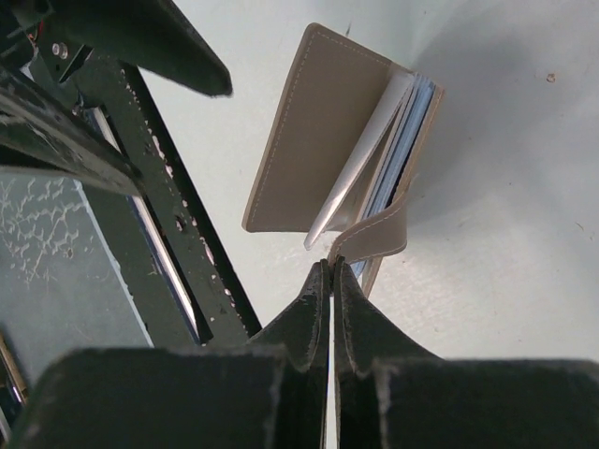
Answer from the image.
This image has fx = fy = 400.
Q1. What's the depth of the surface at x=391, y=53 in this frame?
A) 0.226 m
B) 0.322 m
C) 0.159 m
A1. A)

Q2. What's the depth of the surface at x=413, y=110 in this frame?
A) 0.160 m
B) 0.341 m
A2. A)

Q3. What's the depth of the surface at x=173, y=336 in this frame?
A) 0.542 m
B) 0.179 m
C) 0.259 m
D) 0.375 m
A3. D)

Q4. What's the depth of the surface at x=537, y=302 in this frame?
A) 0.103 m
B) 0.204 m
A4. B)

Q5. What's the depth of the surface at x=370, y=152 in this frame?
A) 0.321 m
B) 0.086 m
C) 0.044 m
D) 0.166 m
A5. D)

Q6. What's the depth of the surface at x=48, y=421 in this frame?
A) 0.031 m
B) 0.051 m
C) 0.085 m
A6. A)

